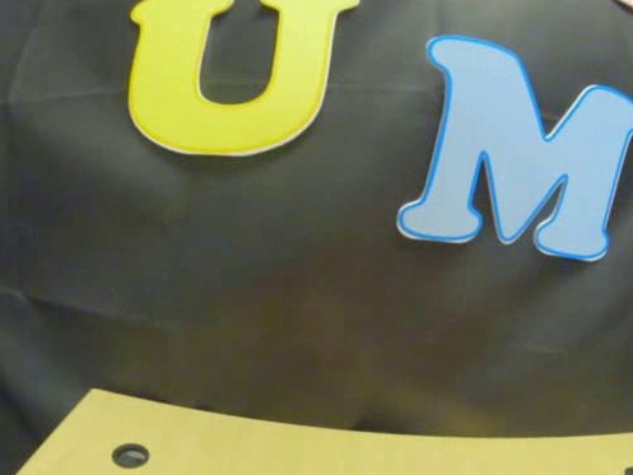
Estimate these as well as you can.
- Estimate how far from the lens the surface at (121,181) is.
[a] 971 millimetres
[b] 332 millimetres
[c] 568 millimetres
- c
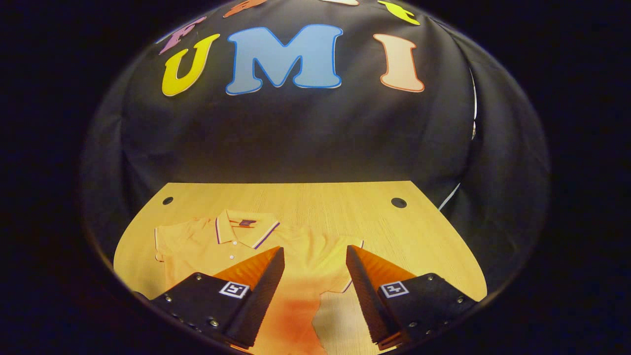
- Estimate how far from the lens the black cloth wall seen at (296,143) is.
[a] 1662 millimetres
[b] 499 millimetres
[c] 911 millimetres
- b
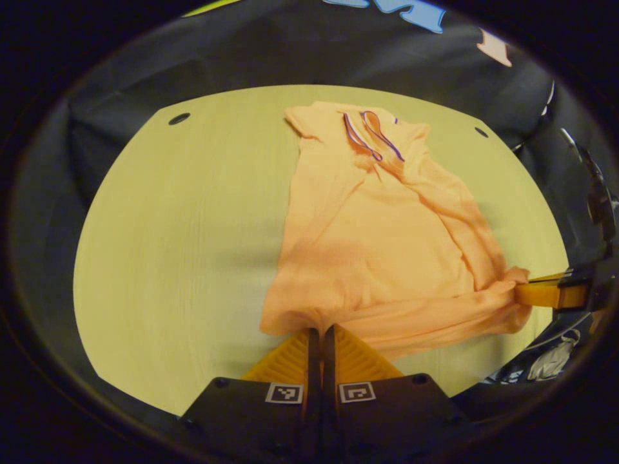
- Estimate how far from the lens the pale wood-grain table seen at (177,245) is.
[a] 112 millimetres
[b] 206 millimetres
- b
